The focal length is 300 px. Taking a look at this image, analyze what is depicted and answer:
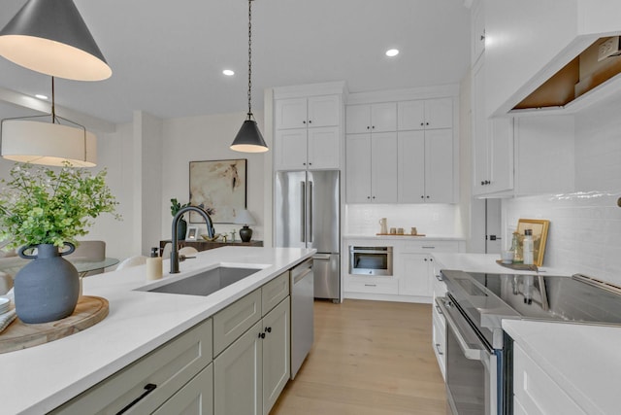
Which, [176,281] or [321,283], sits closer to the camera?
[176,281]

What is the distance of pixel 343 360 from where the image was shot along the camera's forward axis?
8.25ft

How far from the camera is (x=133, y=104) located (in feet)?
15.9

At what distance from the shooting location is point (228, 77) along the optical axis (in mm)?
3875

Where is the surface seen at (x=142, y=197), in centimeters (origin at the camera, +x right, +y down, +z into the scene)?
(-292, -17, 513)

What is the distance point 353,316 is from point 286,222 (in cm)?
152

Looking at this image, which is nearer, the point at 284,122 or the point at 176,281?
the point at 176,281

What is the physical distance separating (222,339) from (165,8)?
2.77 m

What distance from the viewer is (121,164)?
5.77 meters

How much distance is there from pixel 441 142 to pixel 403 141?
0.52m

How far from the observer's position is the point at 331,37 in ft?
9.75

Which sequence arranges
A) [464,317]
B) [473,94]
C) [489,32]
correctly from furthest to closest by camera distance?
[473,94]
[489,32]
[464,317]

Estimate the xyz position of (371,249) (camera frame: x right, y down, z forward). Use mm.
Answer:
(844, 581, 4113)

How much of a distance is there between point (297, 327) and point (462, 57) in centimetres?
336

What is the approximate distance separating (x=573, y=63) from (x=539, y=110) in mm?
335

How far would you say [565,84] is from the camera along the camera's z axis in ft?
4.37

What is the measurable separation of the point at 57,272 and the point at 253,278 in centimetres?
84

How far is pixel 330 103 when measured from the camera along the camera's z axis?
4082mm

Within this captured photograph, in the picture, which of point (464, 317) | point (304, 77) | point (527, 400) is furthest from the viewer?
point (304, 77)

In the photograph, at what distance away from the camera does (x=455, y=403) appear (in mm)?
1472

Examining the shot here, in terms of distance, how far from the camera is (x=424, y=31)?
9.43 ft

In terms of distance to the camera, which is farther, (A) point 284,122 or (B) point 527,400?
(A) point 284,122

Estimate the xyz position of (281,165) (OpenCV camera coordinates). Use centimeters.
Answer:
(-41, -60, 422)
